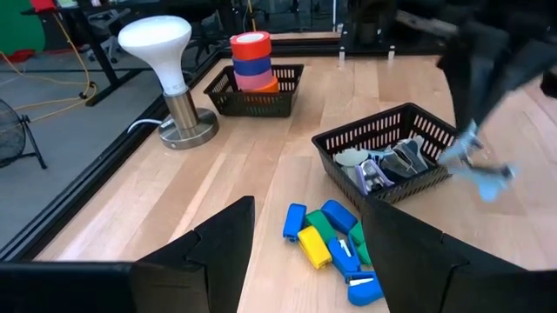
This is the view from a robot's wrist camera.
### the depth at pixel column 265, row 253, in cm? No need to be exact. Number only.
29

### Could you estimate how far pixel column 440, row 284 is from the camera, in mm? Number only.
61

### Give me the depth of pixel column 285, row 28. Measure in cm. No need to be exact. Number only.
316

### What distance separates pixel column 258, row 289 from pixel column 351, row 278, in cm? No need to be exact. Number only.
9

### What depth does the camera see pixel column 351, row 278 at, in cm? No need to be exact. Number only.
26

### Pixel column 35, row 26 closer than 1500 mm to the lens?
no

